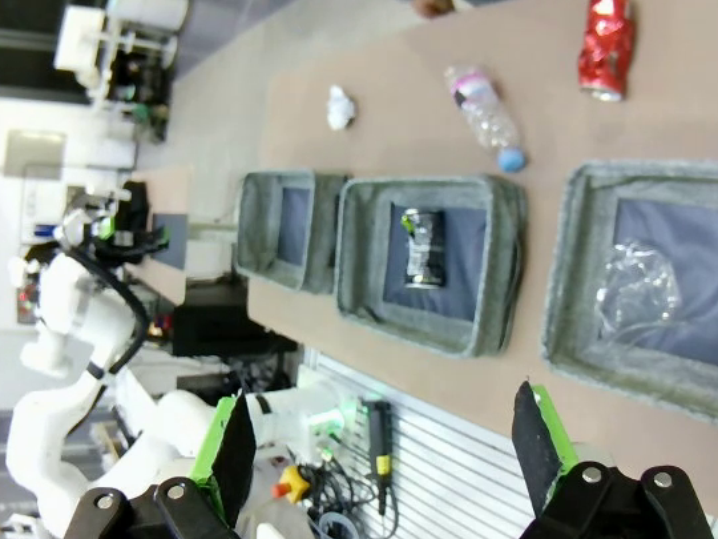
When painting this scene from back to front, would the dark printed can seen at (422, 224) be painted after the red can seen at (608, 37)? No.
Loading items starting from the right side of the image, is the red can seen at (608, 37) loaded before or after the dark printed can seen at (422, 224)? Before.
Poking the dark printed can seen at (422, 224) so it drifts away from the red can seen at (608, 37): left or right side, as the camera sees it? Right.
Starting a slow downward pan at the top of the picture, which would a viewer see before the other: the red can seen at (608, 37) or the dark printed can seen at (422, 224)? The red can.
With equal real widths, which would appear wider in the image: the red can seen at (608, 37) or the dark printed can seen at (422, 224)? The red can.
